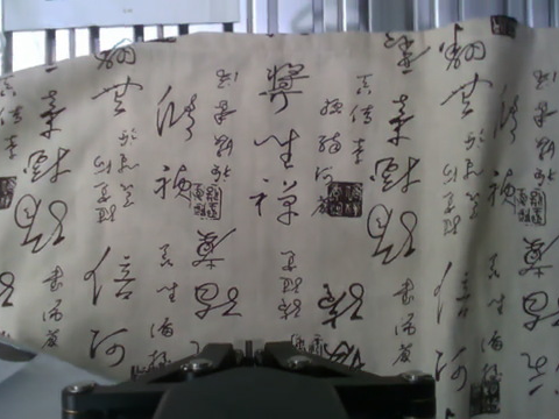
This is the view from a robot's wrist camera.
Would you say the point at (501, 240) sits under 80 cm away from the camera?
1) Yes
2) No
1) Yes

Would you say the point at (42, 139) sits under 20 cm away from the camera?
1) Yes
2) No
2) No

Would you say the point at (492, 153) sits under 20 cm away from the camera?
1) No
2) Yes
1) No

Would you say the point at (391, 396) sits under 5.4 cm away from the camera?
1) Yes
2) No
2) No

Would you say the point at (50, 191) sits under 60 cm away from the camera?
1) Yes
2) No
1) Yes

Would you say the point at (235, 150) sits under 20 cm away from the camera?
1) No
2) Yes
1) No

